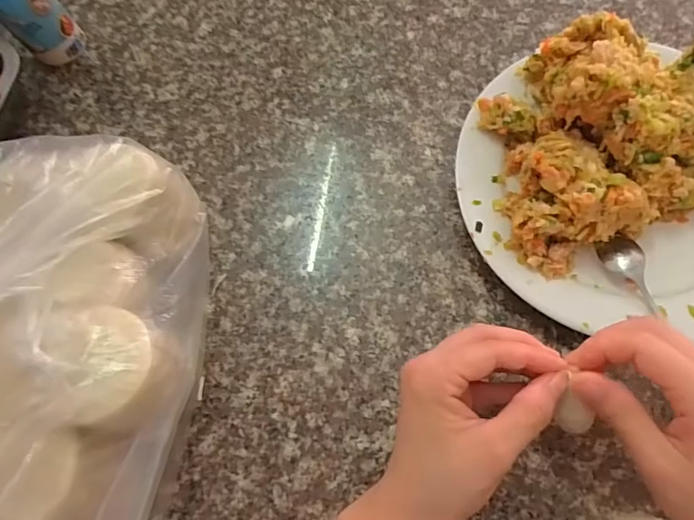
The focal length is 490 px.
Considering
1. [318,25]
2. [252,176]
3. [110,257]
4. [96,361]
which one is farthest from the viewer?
[318,25]

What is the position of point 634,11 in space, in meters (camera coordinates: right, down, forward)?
(0.263, -0.228, 0.421)

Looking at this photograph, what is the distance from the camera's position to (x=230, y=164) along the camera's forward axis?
41.4 cm

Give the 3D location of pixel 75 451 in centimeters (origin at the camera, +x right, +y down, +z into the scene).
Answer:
(-14.6, 10.3, 28.5)

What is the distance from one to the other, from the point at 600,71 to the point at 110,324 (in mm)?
340

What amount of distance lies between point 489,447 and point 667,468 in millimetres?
82

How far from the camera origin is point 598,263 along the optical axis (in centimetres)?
34.1

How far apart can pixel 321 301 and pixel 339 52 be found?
23.0 cm

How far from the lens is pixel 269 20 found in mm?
458

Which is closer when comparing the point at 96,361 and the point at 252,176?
the point at 96,361

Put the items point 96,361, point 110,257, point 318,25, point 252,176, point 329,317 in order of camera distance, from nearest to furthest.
1. point 96,361
2. point 110,257
3. point 329,317
4. point 252,176
5. point 318,25

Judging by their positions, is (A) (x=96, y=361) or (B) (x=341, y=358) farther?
(B) (x=341, y=358)

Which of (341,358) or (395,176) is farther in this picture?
(395,176)

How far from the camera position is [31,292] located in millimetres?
259

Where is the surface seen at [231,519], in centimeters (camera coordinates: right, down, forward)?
(-7.3, 16.7, 33.3)

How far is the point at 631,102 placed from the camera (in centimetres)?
30.8

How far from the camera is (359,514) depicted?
10.45 inches

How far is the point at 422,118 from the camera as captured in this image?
0.409 m

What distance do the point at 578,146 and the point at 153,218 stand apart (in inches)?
11.73

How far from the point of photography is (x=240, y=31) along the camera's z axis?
0.456 metres

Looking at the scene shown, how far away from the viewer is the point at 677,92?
0.319 metres

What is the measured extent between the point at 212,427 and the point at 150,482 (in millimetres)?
63

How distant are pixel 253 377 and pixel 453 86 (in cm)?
28.9
